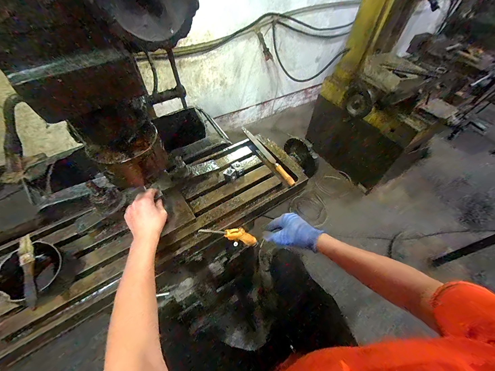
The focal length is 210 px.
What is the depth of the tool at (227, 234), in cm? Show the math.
Edges: (200, 229), (255, 245)
Physical size parallel to the image plane ≈ 14.4 cm
Size in pixels = √((255 - 200)² + (245 - 229)²) = 57 px
Depth = focal length · physical size / size in pixels = 210 · 14.4 / 57 = 53.1 cm
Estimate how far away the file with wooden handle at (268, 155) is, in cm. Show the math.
Edges: (241, 127), (293, 185)
Physical size parallel to the image plane ≈ 24.6 cm
Size in pixels = √((293 - 241)² + (185 - 127)²) = 78 px
Depth = focal length · physical size / size in pixels = 210 · 24.6 / 78 = 66.2 cm
